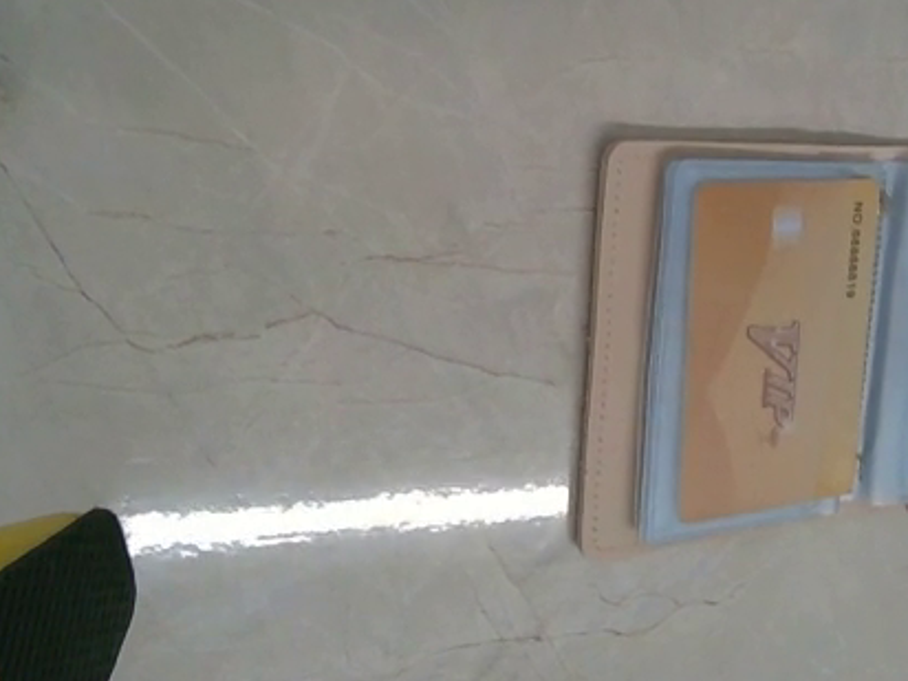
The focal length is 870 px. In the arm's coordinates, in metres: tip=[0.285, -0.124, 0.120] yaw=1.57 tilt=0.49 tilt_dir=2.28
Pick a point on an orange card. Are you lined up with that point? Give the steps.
Orange card: at (774, 353)
Going straight down, the gripper lands at: (368, 333)
Error right in the image ≈ 0.099 m
Error up in the image ≈ -0.013 m
Image right, in the arm's axes = (cos(yaw), sin(yaw)) = (cos(1.57), sin(1.57)) = (0.001, 1.000)
Image up, in the arm's axes = (-sin(yaw), cos(yaw)) = (-1.000, 0.001)
Move = error right × image right + error up × image up = 0.099 × (0.001, 1.000) + (-0.013) × (-1.000, 0.001) = (0.013, 0.099) m
New position = tip + move = (0.285, -0.124) + (0.013, 0.099) = (0.298, -0.025) m
Distance to move = √(0.013² + 0.099²) = 0.100 m
Lined up (within 0.02 m)? 0.100 ≥ 0.02, so no
